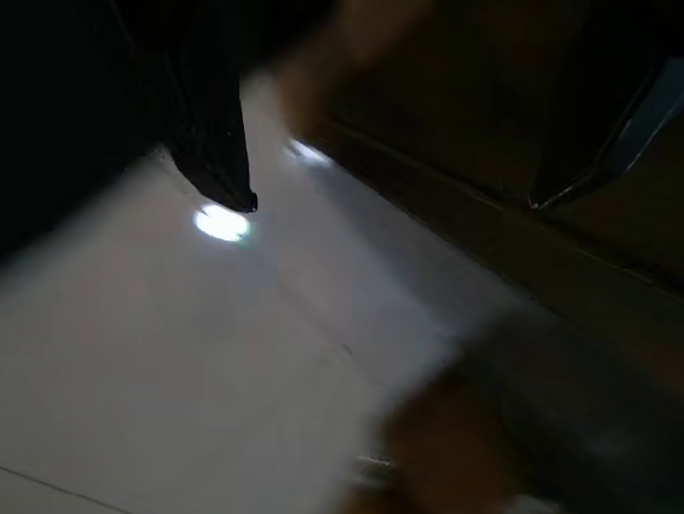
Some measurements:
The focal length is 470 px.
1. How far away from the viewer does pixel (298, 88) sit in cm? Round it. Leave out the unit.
85
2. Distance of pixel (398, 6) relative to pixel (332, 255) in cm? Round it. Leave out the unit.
48
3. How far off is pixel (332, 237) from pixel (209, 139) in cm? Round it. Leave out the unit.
82
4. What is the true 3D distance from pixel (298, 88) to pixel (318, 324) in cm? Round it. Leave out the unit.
47
